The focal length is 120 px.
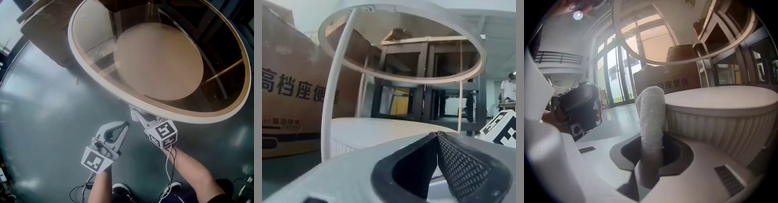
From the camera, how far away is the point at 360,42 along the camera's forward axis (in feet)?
2.480

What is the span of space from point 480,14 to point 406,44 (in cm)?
241.8

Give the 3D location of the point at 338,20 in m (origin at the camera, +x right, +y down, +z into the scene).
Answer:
(-0.119, -0.160, 0.219)

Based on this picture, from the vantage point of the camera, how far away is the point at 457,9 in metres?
1.687

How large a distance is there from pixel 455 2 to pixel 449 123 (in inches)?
107.26

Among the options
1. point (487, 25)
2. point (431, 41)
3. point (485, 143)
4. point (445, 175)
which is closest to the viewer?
point (485, 143)

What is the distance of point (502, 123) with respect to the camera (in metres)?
0.113

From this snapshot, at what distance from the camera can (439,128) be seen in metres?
0.487

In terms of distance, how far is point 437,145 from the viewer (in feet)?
0.340

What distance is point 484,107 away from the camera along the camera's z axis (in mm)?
540

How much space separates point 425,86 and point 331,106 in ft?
2.150

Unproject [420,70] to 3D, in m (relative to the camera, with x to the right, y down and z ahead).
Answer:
(0.208, -0.208, 0.756)

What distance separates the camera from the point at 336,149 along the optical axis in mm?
262

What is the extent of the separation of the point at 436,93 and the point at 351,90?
0.546 m

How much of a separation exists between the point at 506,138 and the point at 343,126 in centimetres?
41.6

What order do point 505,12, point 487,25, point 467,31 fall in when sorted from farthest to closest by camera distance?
point 487,25, point 505,12, point 467,31

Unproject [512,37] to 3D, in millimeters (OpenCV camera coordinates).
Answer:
(3591, -1828, 1773)

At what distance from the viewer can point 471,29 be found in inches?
6.22

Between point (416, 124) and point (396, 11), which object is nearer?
point (396, 11)

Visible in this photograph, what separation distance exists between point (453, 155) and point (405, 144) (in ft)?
0.126

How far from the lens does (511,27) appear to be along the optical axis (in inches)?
59.38

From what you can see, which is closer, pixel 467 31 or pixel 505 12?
pixel 467 31
